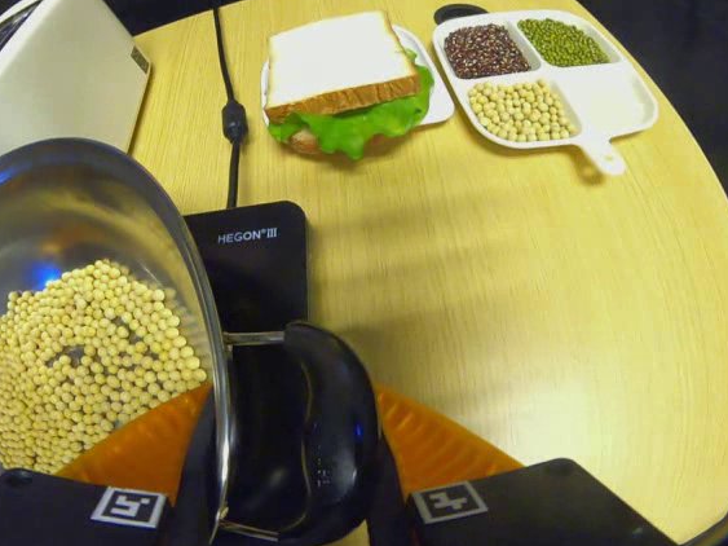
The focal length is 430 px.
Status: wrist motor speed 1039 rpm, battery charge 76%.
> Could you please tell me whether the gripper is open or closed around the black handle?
Closed on the handle
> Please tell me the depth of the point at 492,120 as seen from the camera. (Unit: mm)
250 mm
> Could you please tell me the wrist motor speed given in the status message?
The wrist motor speed is 1039 rpm.
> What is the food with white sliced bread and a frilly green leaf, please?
A sandwich
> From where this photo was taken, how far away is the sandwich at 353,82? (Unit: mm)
232 mm
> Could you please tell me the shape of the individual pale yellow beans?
Round
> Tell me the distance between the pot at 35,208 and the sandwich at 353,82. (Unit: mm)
210 mm
